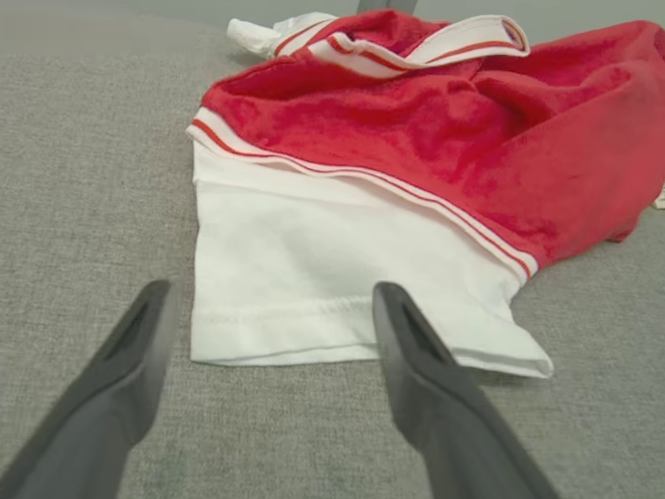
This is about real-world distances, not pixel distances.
As the crow flies, pixel x=140, y=377 to pixel x=630, y=311 is 225 millimeters.
From where the picture was taken, pixel x=630, y=311 is about 231 millimeters away.
The distance from the camera to the garment at x=421, y=126 is 255 millimeters.
Between pixel x=599, y=84 and pixel x=625, y=58, the one more in the foreground is pixel x=599, y=84.
The distance from the camera to pixel x=565, y=207 is 228 millimeters.
Of pixel x=630, y=170 and pixel x=591, y=475, the more distant from the viewpoint is pixel x=630, y=170.
From where the picture was taken, pixel x=140, y=377 is about 75 millimeters away.
